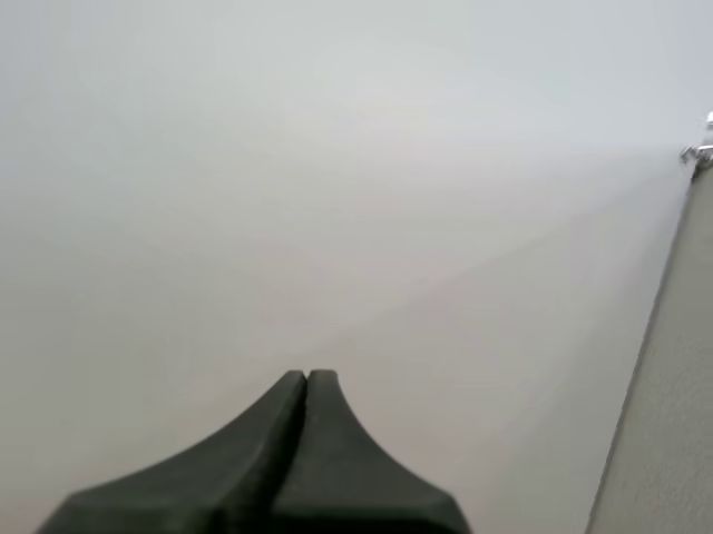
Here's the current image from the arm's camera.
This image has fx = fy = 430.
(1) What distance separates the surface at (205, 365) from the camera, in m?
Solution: 0.433m or so.
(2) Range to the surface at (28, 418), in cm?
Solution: About 42.1cm.
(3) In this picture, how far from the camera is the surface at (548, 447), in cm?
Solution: That's 50.3cm.
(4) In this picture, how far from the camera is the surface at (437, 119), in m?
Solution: Roughly 0.423m from the viewpoint.
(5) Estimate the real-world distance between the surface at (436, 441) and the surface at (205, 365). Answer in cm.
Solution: Close to 26.4cm.
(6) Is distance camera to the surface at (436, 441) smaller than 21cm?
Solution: No
